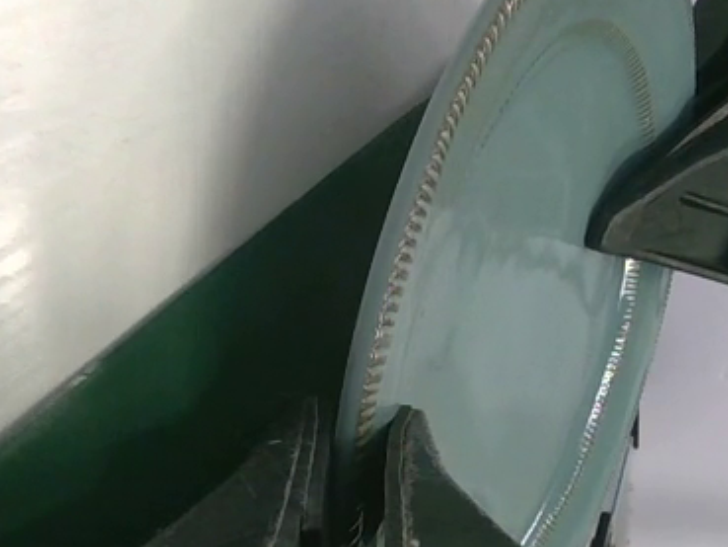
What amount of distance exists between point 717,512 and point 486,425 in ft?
2.74

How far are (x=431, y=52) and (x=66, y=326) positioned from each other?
148mm

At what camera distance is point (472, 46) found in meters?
0.13

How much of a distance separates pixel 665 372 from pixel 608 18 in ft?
2.43

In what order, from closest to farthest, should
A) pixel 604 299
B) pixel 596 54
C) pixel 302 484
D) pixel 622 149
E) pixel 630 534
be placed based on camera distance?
pixel 302 484, pixel 596 54, pixel 622 149, pixel 604 299, pixel 630 534

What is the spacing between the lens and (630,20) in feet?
0.68

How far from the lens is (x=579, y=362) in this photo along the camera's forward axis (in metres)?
0.28

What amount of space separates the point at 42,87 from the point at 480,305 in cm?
12.3

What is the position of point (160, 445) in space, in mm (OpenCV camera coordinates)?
(-33, 28, 124)

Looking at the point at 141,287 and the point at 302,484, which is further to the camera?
the point at 141,287

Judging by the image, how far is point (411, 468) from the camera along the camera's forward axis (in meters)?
0.10

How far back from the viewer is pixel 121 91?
4.52 inches

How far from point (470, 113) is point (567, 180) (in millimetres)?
98

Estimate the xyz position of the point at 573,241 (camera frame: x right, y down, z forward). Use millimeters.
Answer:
(66, -10, 244)

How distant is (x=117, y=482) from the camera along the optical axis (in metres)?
0.12

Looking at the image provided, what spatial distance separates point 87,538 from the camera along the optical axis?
0.362ft

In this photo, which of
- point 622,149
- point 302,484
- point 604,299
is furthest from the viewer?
point 604,299

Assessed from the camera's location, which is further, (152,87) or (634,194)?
(634,194)

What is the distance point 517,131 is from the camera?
7.39 inches

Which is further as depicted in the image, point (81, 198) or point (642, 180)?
point (642, 180)

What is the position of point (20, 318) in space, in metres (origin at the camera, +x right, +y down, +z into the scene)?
(-0.044, 0.006, 0.099)

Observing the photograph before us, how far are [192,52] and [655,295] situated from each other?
0.23m

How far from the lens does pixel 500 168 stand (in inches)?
7.32
